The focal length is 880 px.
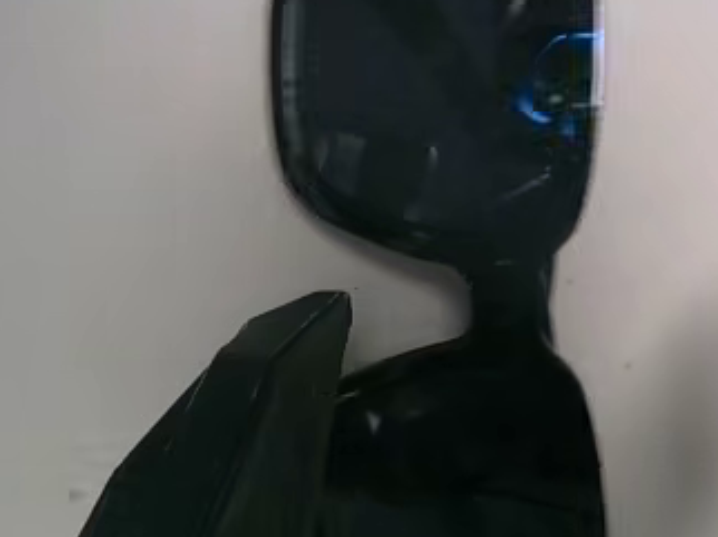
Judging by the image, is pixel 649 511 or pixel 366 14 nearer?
pixel 366 14

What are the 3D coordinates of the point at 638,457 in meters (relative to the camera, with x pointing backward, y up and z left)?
(-0.167, -0.037, -0.054)

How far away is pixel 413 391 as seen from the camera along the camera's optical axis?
148 mm

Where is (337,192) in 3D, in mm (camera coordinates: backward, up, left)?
(-146, 13, 3)

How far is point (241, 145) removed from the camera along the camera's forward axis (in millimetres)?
149

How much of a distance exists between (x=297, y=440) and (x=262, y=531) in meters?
0.015

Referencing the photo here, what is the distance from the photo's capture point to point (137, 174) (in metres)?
0.148

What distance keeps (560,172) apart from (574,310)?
0.113 ft

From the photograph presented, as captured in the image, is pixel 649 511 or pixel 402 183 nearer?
pixel 402 183

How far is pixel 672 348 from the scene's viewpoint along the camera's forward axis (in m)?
0.164

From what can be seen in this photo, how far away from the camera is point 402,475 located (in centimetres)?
15.1

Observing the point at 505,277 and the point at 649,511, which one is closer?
the point at 505,277

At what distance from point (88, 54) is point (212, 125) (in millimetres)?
22

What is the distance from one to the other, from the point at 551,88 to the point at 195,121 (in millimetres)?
58

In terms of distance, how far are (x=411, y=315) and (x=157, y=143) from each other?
51mm

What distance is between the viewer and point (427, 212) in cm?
14.1

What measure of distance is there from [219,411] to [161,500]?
13 mm

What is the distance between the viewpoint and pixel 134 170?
0.486 ft

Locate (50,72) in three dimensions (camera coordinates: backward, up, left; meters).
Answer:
(-0.144, 0.031, 0.047)

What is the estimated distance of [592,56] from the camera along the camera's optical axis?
134 millimetres

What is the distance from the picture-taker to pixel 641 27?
15.3 cm
